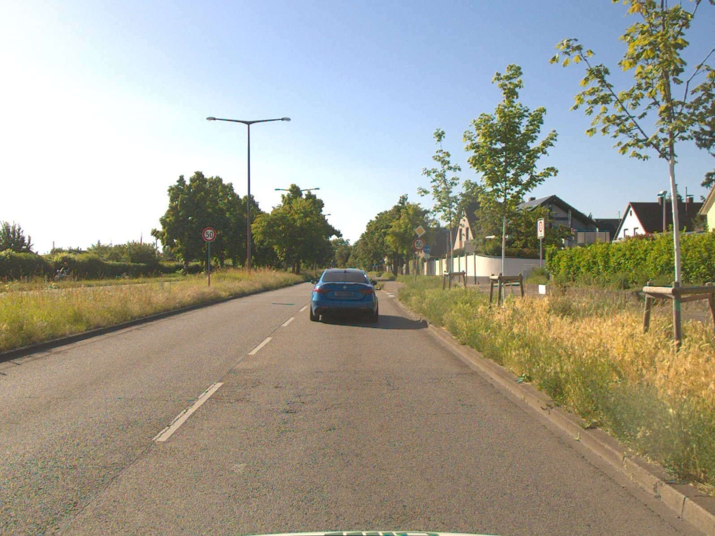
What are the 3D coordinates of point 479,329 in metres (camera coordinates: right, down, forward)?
(2.19, 1.06, 13.01)

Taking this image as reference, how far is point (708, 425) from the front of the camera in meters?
5.23

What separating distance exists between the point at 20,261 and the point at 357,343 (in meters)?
54.4

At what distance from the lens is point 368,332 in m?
17.0

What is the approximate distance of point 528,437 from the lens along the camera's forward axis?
6.72 metres

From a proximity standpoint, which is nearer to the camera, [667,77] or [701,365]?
[701,365]

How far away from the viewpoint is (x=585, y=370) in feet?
27.0

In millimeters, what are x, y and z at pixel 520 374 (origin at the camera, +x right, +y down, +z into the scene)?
(2187, 1360, 9747)

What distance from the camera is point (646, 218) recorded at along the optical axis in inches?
3171

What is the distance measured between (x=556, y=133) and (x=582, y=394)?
10.9 meters

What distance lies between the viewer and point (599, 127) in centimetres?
926

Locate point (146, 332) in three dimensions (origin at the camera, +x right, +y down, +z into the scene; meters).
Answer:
(-4.81, 1.39, 16.39)

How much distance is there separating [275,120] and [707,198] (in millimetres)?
31381

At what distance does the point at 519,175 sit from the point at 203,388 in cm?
1048

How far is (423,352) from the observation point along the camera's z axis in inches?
518

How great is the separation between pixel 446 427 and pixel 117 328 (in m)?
11.4

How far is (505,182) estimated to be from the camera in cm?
1745

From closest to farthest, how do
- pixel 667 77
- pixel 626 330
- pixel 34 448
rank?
pixel 34 448
pixel 667 77
pixel 626 330

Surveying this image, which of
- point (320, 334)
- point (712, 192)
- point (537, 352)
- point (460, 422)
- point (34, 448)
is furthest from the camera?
point (712, 192)

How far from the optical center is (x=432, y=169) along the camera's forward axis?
25.5m

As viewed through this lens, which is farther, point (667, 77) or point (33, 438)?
point (667, 77)

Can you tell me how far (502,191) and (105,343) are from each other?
9492mm

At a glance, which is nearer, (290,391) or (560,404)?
(560,404)
